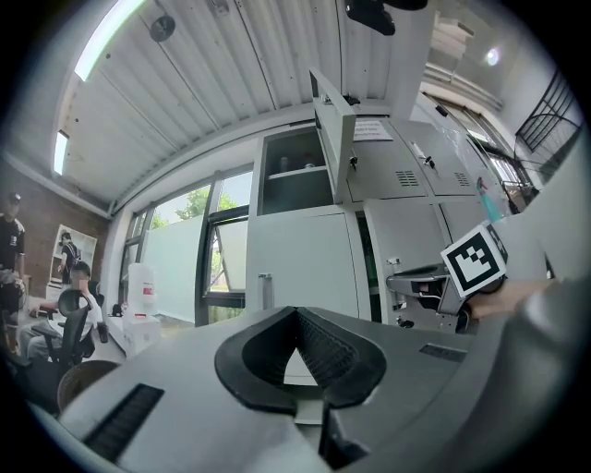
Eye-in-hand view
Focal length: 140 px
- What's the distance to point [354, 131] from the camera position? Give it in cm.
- The depth is 17.8 centimetres.
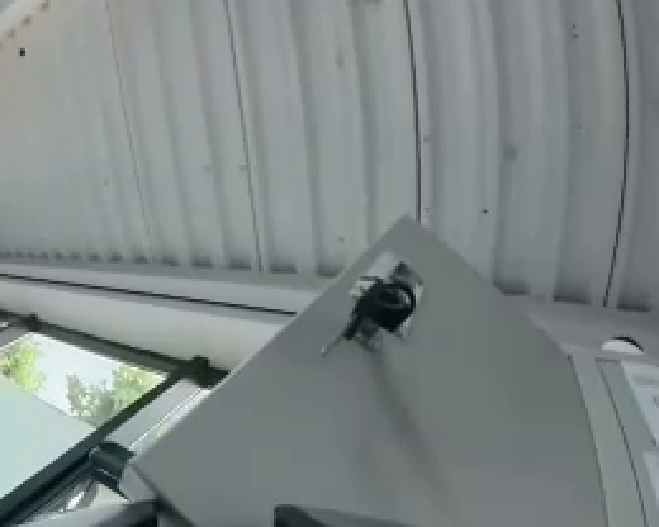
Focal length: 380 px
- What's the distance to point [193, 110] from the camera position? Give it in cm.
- The depth is 171.4 centimetres.
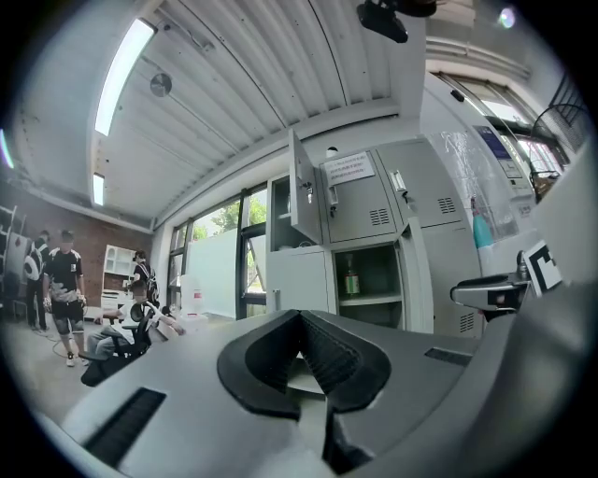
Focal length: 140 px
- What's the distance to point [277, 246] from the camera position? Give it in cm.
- The depth is 70.8 centimetres.
